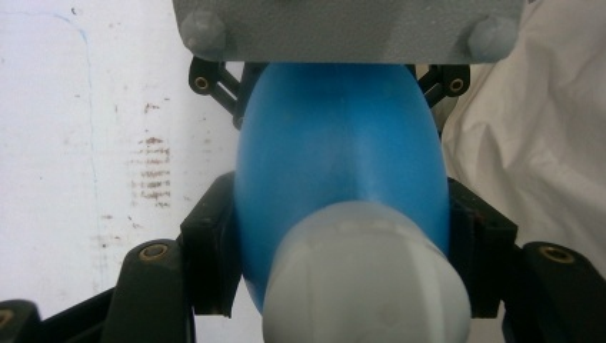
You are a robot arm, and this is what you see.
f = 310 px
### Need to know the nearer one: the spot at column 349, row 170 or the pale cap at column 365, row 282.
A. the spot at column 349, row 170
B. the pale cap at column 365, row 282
B.

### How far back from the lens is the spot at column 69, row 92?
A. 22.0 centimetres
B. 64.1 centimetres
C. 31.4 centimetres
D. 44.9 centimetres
C.

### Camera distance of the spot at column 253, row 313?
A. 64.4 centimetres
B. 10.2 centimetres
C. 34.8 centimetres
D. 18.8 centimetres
C.

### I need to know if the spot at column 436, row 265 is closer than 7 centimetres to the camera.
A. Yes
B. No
A.

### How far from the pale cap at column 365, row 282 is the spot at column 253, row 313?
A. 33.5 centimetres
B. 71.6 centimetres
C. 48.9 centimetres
A.

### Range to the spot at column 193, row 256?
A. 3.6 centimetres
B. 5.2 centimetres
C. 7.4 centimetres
C.

